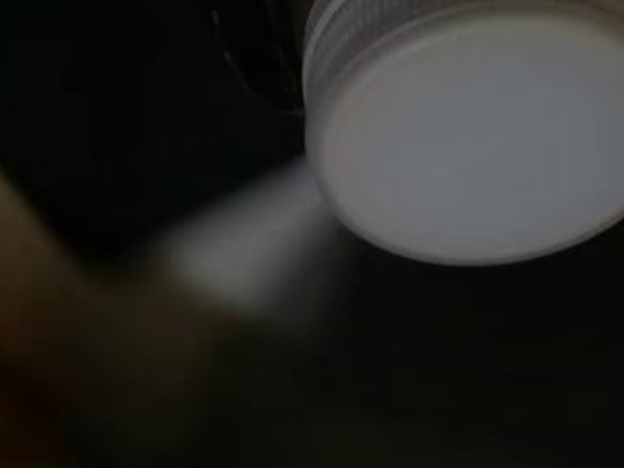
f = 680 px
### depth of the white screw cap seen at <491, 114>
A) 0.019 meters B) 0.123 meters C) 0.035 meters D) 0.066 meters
D

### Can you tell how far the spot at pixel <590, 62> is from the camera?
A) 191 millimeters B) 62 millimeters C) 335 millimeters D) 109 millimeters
B

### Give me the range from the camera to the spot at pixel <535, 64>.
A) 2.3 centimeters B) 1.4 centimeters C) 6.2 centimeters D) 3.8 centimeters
C

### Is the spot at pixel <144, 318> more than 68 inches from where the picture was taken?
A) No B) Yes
A

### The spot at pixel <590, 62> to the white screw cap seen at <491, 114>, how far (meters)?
0.011 meters

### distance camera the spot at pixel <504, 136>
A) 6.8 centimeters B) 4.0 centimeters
A

